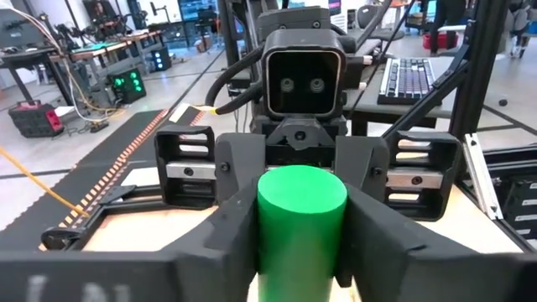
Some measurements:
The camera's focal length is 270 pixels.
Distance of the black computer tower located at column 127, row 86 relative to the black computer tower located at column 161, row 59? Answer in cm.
about 133.8 cm

